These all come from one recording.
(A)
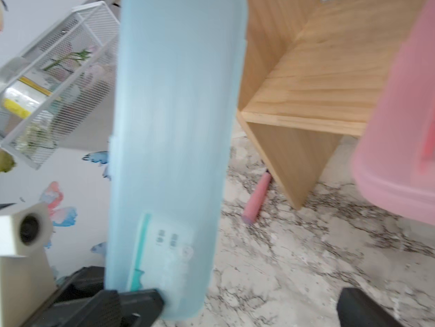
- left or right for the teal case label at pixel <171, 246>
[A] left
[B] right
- [A] left
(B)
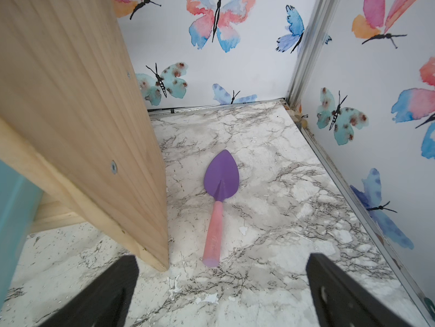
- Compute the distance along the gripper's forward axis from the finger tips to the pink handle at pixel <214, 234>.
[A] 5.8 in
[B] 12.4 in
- [A] 5.8 in
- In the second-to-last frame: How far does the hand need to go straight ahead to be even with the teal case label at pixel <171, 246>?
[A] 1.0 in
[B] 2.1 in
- [B] 2.1 in
